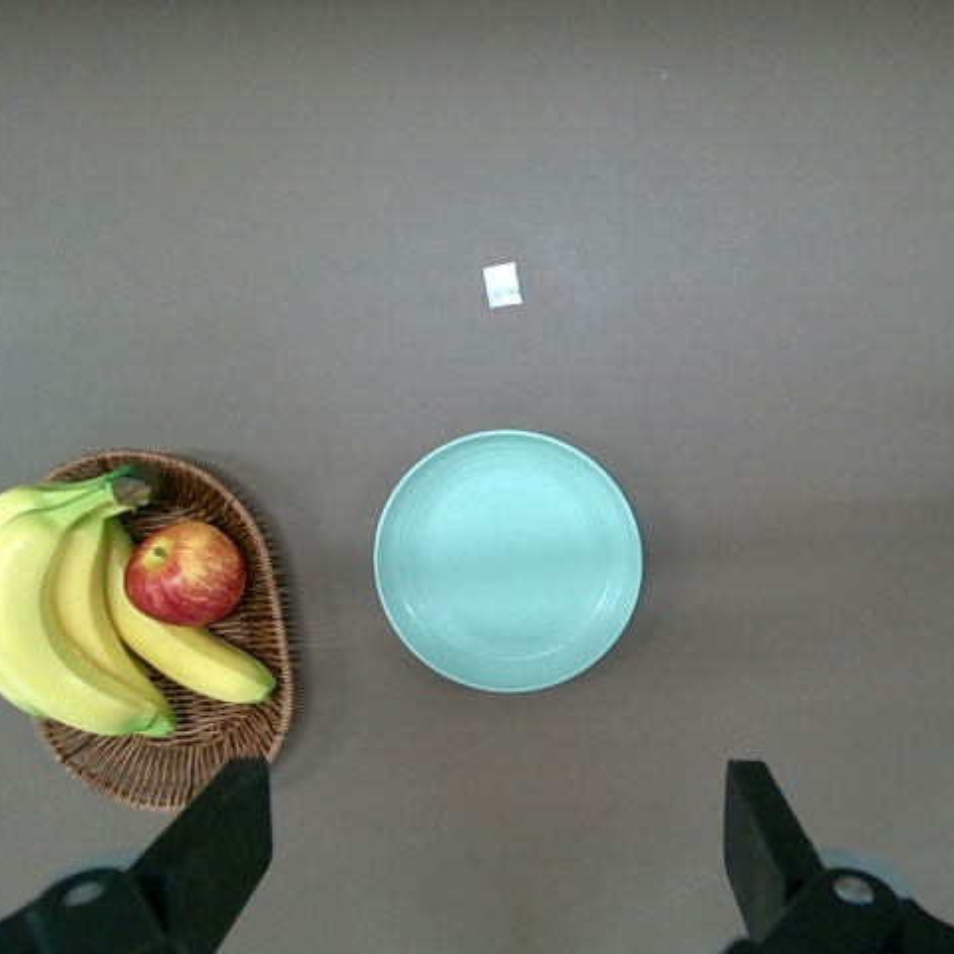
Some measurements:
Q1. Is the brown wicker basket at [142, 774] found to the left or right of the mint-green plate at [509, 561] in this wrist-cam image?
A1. left

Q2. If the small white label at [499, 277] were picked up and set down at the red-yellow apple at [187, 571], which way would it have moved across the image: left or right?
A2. left

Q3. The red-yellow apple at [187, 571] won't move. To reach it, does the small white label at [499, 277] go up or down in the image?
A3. down

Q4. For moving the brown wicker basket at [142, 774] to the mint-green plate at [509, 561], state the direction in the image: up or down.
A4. up

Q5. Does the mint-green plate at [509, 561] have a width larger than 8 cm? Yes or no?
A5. yes

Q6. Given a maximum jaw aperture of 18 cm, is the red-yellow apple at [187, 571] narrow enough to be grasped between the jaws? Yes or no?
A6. yes

